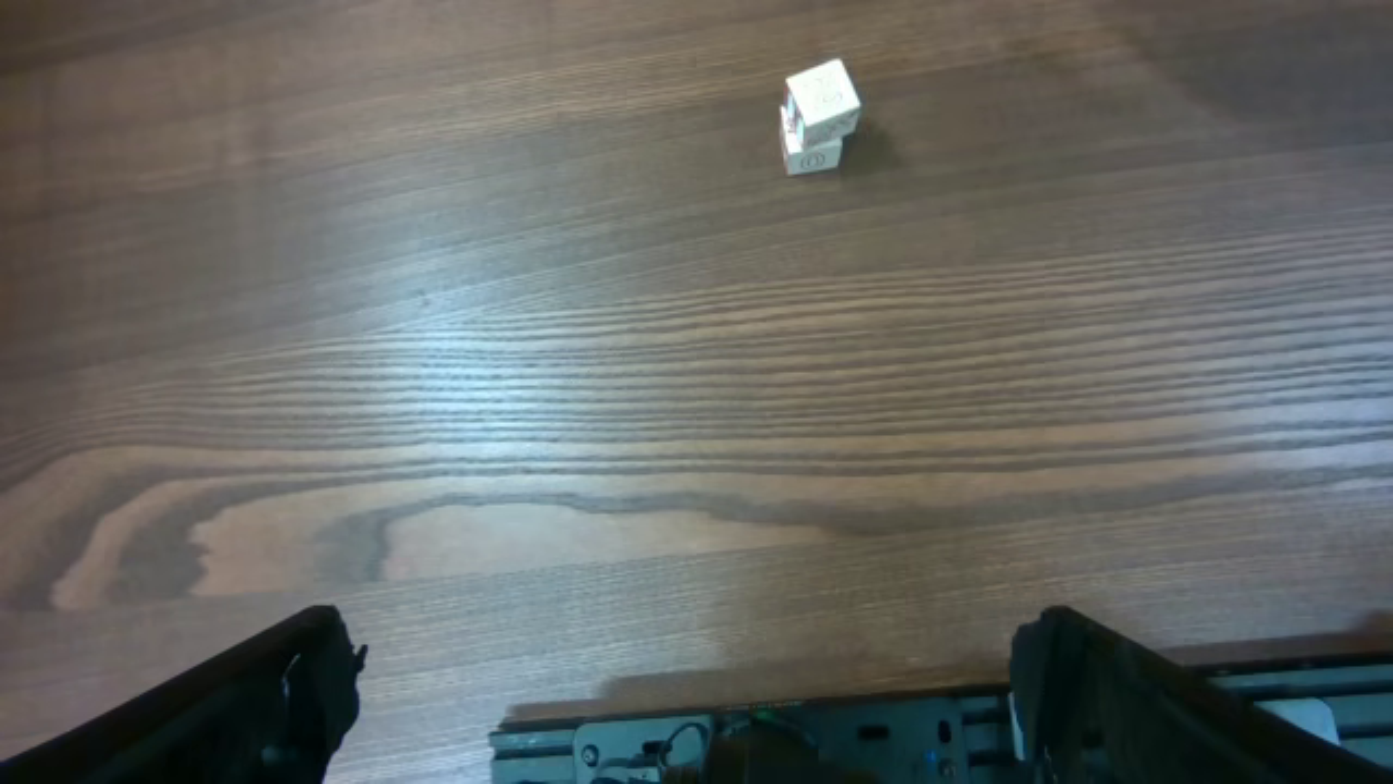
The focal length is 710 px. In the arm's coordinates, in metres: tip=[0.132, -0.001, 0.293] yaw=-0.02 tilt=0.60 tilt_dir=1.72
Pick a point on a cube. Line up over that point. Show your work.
Cube: pixel (819, 99)
Going straight down, the gripper lands at: (758, 527)
Gap right in the picture ≈ 0.034 m
Gap up in the picture ≈ 0.220 m
Picture right, in the arm's axes = (cos(yaw), sin(yaw)) = (cos(-0.02), sin(-0.02)) = (1.000, -0.020)
Picture up, in the arm's axes = (-sin(yaw), cos(yaw)) = (0.020, 1.000)
Move = gap right × picture right + gap up × picture up = 0.034 × (1.000, -0.020) + 0.220 × (0.020, 1.000) = (0.038, 0.219) m
New position = tip + move = (0.132, -0.001) + (0.038, 0.219) = (0.170, 0.218) m
Length of the move = √(0.038² + 0.219²) = 0.222 m
Lined up already (within 0.02 m)? 0.222 ≥ 0.02, so no
